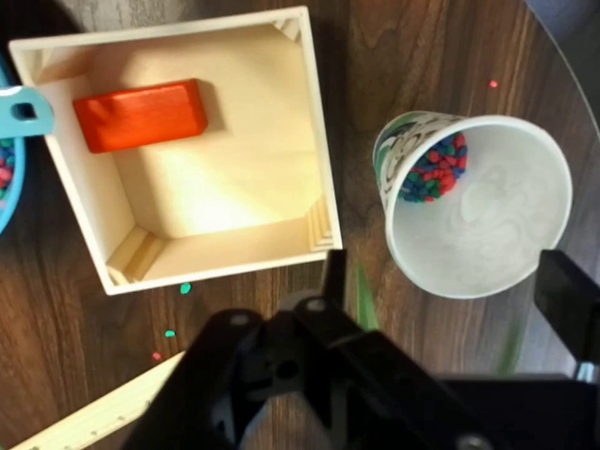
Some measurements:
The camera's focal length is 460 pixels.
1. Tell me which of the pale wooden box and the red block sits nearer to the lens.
the red block
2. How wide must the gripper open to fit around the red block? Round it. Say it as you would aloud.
three centimetres
